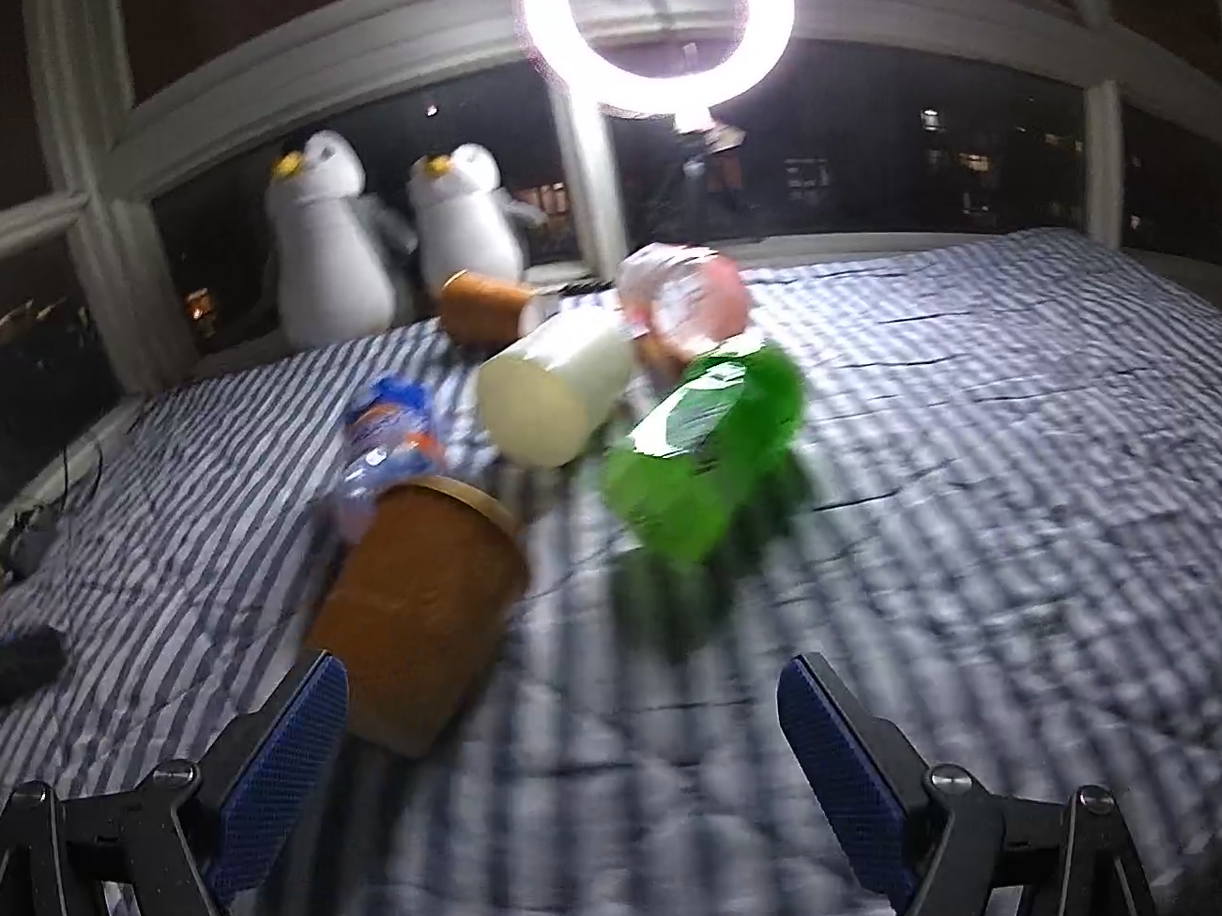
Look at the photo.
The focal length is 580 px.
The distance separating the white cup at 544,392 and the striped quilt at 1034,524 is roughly 277 millimetres.
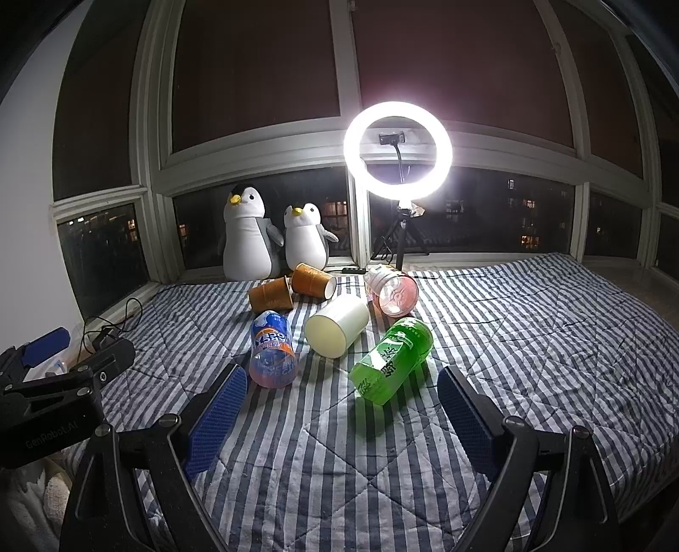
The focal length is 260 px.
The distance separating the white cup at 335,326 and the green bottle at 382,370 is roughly 113 millimetres.
